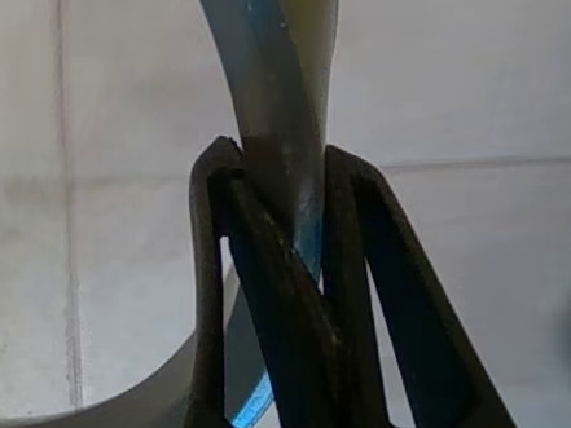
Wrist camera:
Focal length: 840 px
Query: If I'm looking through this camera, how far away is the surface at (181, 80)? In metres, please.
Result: Around 0.259 m
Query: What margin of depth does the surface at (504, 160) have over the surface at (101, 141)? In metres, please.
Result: Around 0.053 m
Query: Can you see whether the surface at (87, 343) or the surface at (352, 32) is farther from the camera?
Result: The surface at (87, 343)
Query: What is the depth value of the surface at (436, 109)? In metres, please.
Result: Around 0.292 m
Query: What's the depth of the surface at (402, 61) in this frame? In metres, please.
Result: Around 0.276 m
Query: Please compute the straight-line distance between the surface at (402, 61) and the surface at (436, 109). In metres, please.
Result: Around 0.026 m
